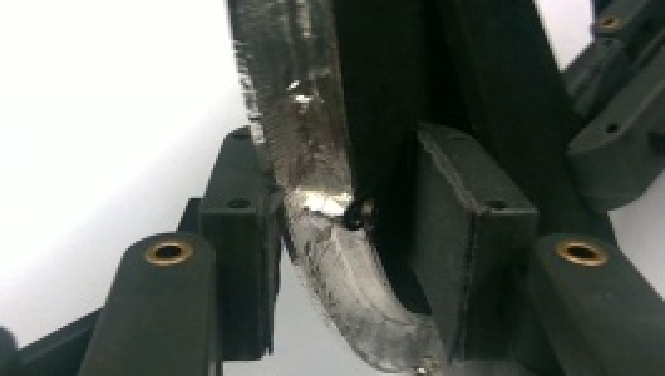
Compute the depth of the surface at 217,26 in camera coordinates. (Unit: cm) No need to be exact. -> Estimated at 29 cm.
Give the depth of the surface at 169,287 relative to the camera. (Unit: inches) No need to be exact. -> About 3 in.
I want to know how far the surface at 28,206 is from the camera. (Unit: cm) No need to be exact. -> It's roughly 20 cm from the lens.
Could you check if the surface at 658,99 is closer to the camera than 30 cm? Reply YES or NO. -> YES
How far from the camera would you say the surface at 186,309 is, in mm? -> I'd say 65 mm.
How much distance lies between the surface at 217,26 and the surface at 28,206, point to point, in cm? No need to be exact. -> That's roughly 14 cm.
